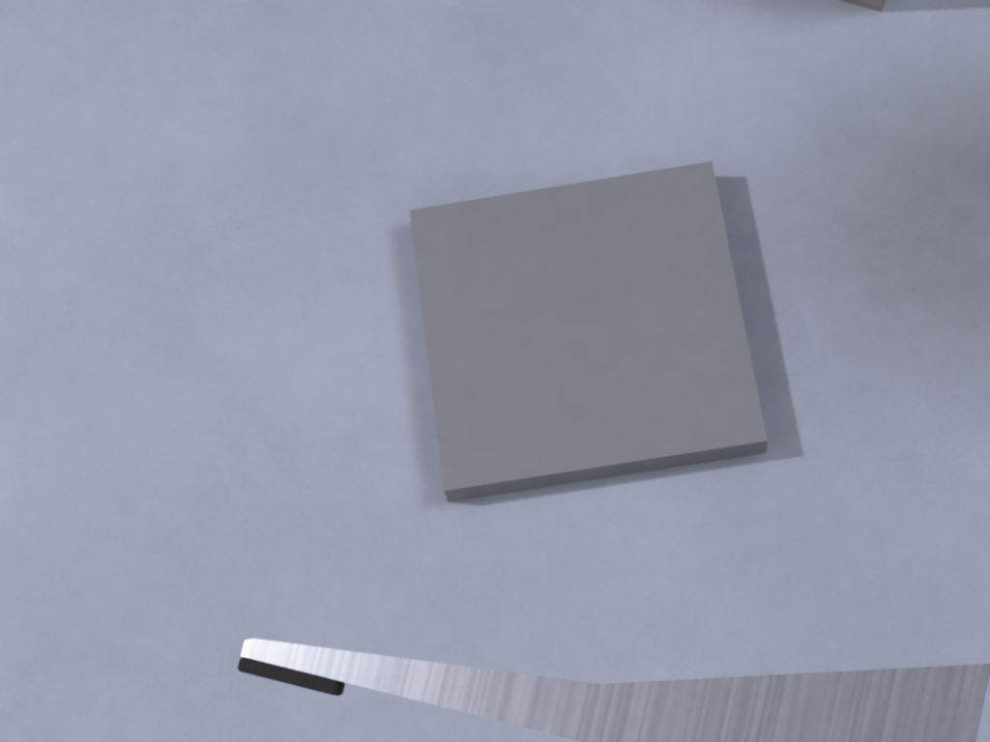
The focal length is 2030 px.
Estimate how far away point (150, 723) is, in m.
0.456
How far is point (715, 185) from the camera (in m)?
0.490
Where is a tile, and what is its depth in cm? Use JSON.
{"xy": [584, 332], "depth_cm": 47.7}
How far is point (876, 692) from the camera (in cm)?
29.1
